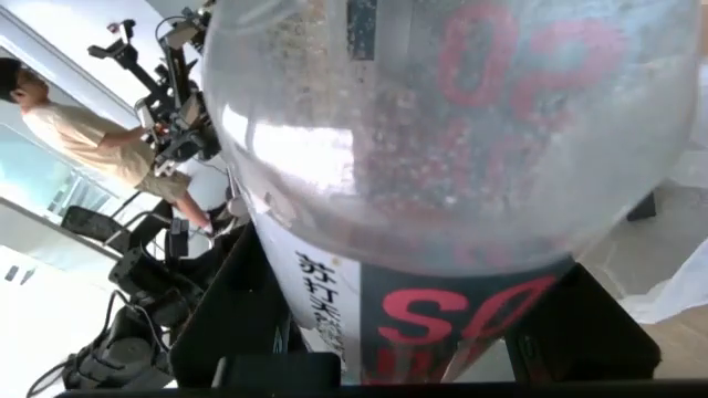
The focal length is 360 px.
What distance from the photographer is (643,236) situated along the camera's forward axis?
49.4cm

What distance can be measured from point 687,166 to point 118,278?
72.4cm

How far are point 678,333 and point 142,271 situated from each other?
25.07 inches

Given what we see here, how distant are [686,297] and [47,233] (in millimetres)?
2055

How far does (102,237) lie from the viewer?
1.699m

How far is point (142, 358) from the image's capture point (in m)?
0.463

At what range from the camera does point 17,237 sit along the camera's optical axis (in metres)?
1.526

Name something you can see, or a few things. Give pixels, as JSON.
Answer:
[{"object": "bottle", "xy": [444, 144]}]

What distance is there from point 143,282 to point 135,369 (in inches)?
4.79

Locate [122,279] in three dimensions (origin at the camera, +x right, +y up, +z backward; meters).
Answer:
(-0.276, -0.095, -0.433)

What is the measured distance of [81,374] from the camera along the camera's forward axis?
451mm

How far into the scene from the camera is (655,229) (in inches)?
19.23

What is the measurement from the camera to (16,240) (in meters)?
1.528

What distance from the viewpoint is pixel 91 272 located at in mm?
1694

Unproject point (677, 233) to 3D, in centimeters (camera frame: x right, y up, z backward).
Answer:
(43.2, -4.3, -47.0)
